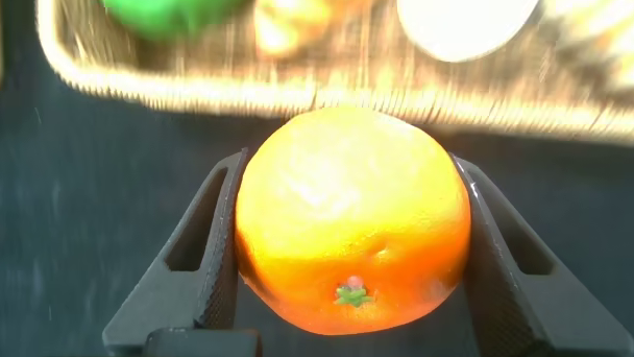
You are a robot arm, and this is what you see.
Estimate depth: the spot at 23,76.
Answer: 23.0 centimetres
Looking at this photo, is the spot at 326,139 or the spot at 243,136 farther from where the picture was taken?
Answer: the spot at 243,136
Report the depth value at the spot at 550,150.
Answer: 21.8 centimetres
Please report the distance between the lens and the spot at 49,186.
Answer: 23.6 centimetres
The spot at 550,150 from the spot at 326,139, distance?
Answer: 19.2 centimetres
